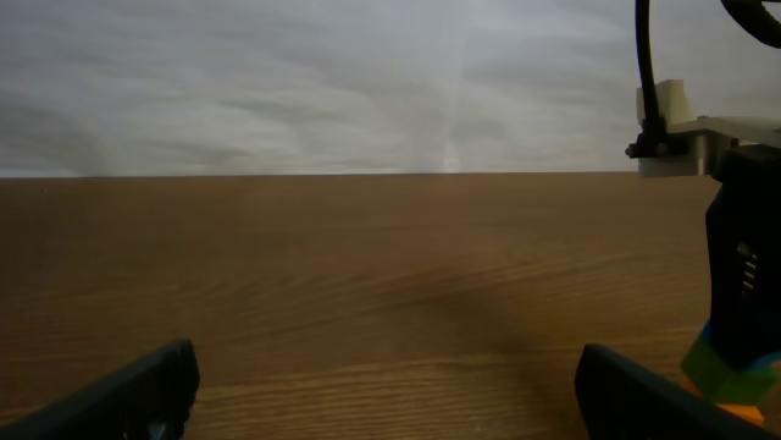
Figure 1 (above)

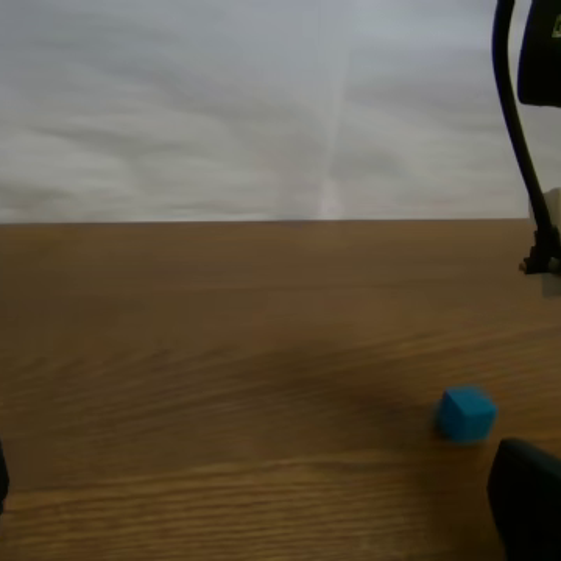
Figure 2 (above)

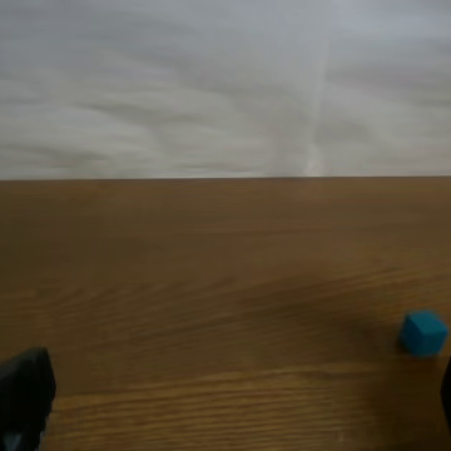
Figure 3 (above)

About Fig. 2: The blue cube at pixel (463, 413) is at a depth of 13.4 inches.
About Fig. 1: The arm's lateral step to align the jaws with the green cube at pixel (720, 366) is 7.3 inches right.
